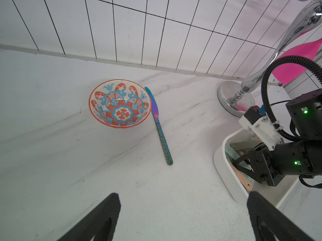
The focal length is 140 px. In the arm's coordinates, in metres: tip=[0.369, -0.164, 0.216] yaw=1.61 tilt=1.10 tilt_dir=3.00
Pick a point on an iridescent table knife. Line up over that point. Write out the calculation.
Iridescent table knife: pixel (159, 124)
Spot straight below the gripper: (142, 211)
Error right in the picture ~ 0.016 m
Error up in the picture ~ 0.175 m
Picture right, in the arm's axes = (cos(yaw), sin(yaw)) = (cos(1.61), sin(1.61)) = (-0.039, 0.999)
Picture up, in the arm's axes = (-sin(yaw), cos(yaw)) = (-0.999, -0.039)
Move = error right * picture right + error up * picture up = 0.016 * (-0.039, 0.999) + 0.175 * (-0.999, -0.039) = (-0.175, 0.009) m
New position = tip + move = (0.369, -0.164) + (-0.175, 0.009) = (0.194, -0.155) m
Distance to move = sqrt((-0.175)**2 + 0.009**2) = 0.175 m
Lined up already (within 0.02 m)? 0.175 >= 0.02, so no
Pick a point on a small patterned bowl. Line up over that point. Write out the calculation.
Small patterned bowl: pixel (120, 102)
Spot straight below the gripper: (142, 211)
Error right in the picture ~ -0.085 m
Error up in the picture ~ 0.210 m
Picture right, in the arm's axes = (cos(yaw), sin(yaw)) = (cos(1.61), sin(1.61)) = (-0.039, 0.999)
Picture up, in the arm's axes = (-sin(yaw), cos(yaw)) = (-0.999, -0.039)
Move = error right * picture right + error up * picture up = -0.085 * (-0.039, 0.999) + 0.210 * (-0.999, -0.039) = (-0.206, -0.093) m
New position = tip + move = (0.369, -0.164) + (-0.206, -0.093) = (0.163, -0.257) m
Distance to move = sqrt((-0.206)**2 + (-0.093)**2) = 0.226 m
Lined up already (within 0.02 m)? 0.226 >= 0.02, so no
